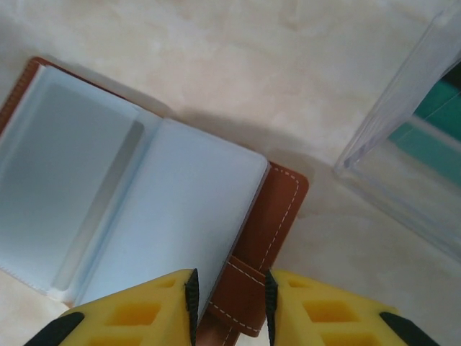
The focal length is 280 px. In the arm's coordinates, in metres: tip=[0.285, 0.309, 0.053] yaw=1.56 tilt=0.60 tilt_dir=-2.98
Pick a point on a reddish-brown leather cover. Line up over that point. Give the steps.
Reddish-brown leather cover: pixel (277, 216)
Spot straight below the gripper: (236, 273)
Error right in the picture ≈ 0.016 m
Error up in the picture ≈ 0.022 m
Picture right, in the arm's axes = (cos(yaw), sin(yaw)) = (cos(1.56), sin(1.56)) = (0.011, 1.000)
Picture up, in the arm's axes = (-sin(yaw), cos(yaw)) = (-1.000, 0.011)
Move = error right × picture right + error up × picture up = 0.016 × (0.011, 1.000) + 0.022 × (-1.000, 0.011) = (-0.022, 0.016) m
Goal = tip + move = (0.285, 0.309) + (-0.022, 0.016) = (0.263, 0.325) m
Length of the move = √((-0.022)² + 0.016²) = 0.027 m
Lined up before the move (within 0.02 m)? 0.027 ≥ 0.02, so no
